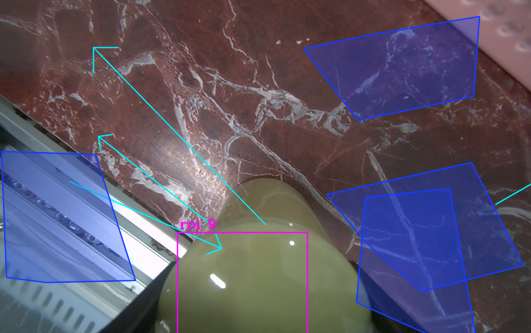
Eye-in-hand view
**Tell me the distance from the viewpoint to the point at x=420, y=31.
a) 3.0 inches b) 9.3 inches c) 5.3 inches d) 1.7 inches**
c

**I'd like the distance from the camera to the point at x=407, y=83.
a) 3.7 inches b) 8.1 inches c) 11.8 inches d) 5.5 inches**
d

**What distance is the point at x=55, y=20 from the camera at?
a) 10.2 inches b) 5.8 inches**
b

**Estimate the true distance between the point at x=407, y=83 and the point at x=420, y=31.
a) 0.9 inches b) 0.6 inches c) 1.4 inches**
c

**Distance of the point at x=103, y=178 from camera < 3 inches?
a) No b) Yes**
a

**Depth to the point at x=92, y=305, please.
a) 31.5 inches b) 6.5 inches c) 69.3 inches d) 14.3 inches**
b

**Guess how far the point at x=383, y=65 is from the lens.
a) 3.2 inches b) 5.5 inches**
b

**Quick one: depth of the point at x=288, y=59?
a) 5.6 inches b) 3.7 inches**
a

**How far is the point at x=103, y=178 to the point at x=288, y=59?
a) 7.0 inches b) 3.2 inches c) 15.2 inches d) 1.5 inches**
a

